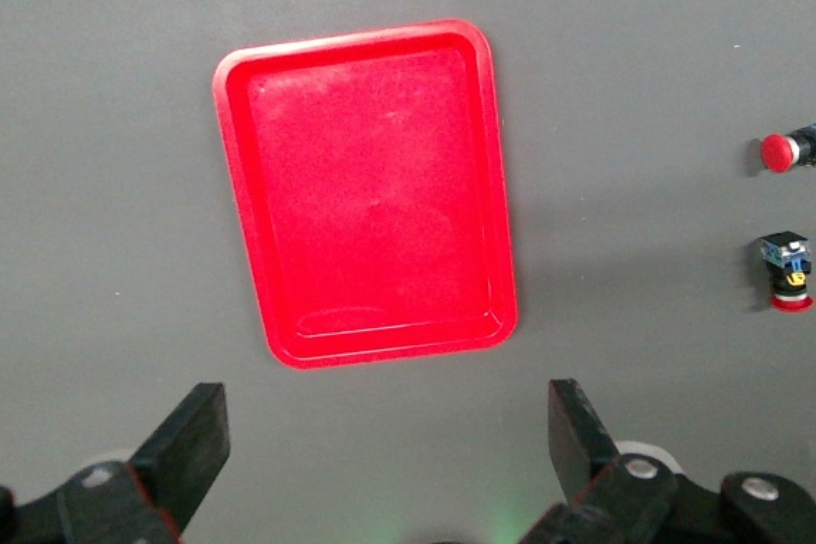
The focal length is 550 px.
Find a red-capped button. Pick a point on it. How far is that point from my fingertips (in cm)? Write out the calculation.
Where the fingertips would meet: pixel (390, 417), depth ≈ 16.4 cm
Red-capped button: pixel (778, 154), depth ≈ 53.5 cm
Ahead = object depth - fingertip depth = 53.5 - 16.4 = 37.1 cm
Right of the fingertips ≈ 35.8 cm
Down from the fingertips ≈ -11.6 cm
Distance = √(ahead² + right² + down²) = √(37.1² + 35.8² + (-11.6)²) = 52.8 cm
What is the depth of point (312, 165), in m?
0.564
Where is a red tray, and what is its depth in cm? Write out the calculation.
Location: (361, 135)
Opposite edges: (346, 34), (393, 359)
Apparent span = √((393 - 346)² + (359 - 34)²) = 328 px
True span ≈ 33.7 cm
Distance = focal length × true span / apparent span = 550 × 33.7 / 328 = 56.5 cm
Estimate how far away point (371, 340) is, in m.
0.600
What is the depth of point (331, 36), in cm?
53.8
